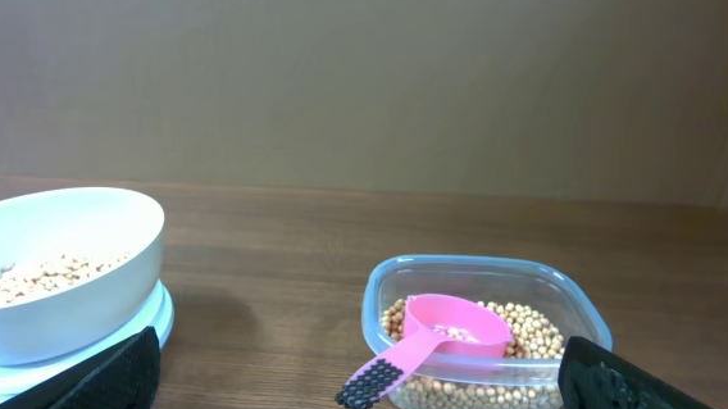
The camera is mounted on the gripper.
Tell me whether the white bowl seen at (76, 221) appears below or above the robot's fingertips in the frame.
above
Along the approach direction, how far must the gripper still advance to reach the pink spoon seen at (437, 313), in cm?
approx. 18.7 cm
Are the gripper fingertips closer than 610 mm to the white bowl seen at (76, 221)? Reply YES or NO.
YES
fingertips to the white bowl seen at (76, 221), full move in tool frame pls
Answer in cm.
left: 25.7 cm; down: 9.7 cm; forward: 25.5 cm
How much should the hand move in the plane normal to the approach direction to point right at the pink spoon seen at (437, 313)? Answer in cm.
right: 5.8 cm; down: 14.1 cm
